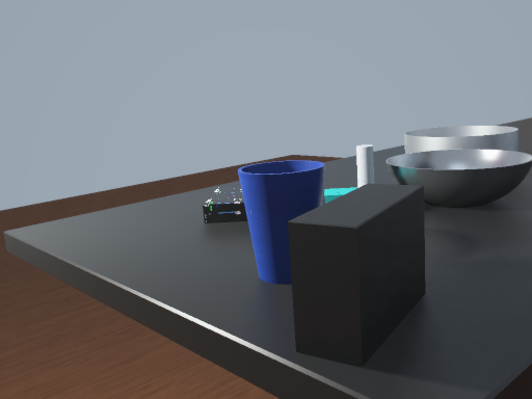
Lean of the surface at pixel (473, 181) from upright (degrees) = 26
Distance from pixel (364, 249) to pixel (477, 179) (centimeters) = 36.5
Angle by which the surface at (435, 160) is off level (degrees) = 66
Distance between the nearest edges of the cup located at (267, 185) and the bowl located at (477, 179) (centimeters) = 20.7
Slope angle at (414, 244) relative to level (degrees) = 90
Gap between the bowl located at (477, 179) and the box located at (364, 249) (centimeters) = 23.6
